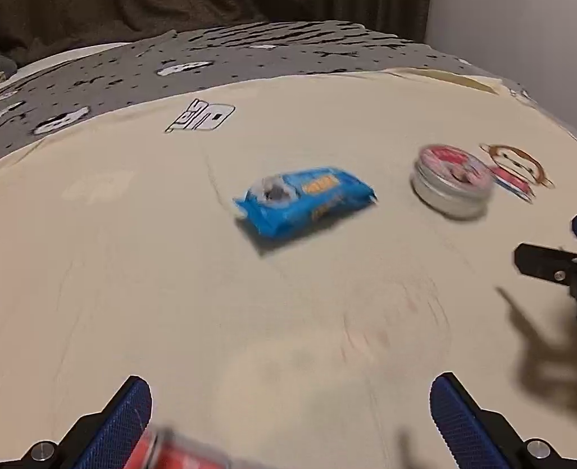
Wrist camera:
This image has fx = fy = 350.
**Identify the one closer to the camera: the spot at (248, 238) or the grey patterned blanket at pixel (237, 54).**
The spot at (248, 238).

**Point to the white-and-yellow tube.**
Not in this picture.

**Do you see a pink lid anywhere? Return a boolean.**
True

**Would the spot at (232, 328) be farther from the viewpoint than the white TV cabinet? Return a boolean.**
Can't see any white TV cabinet.

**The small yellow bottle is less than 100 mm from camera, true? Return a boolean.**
Not in view.

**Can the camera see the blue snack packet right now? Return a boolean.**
True

